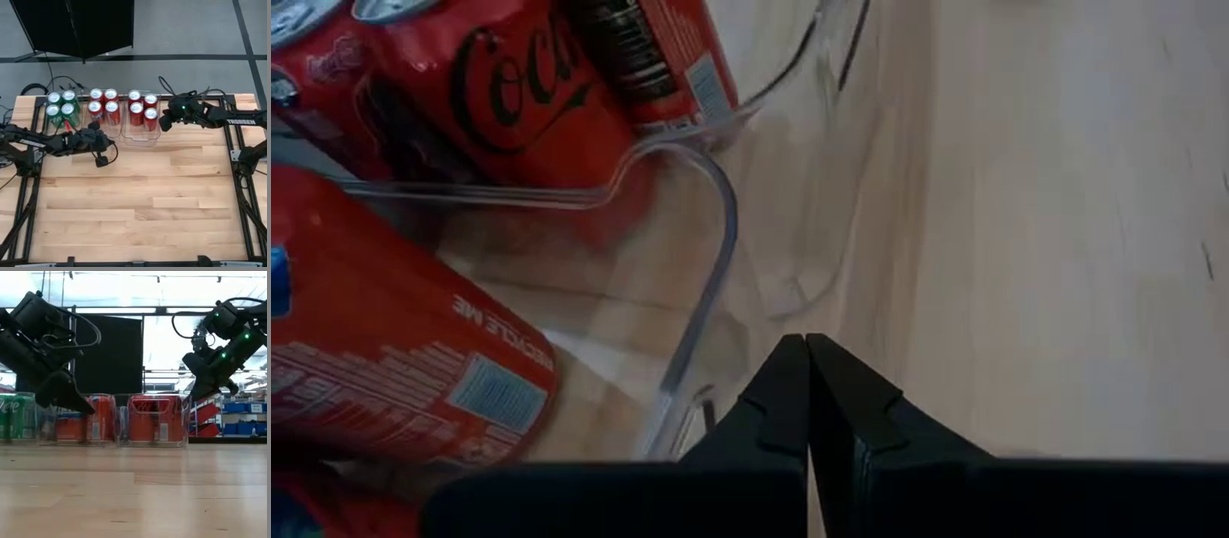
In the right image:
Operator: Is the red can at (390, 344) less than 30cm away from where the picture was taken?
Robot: yes
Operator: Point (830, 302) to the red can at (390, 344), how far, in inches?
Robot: approx. 5.8in
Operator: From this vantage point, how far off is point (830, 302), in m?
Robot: approx. 0.196m
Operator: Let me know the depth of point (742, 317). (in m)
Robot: approx. 0.203m
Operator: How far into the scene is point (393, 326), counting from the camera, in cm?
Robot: approx. 13.6cm
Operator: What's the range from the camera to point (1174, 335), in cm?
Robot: approx. 15.2cm
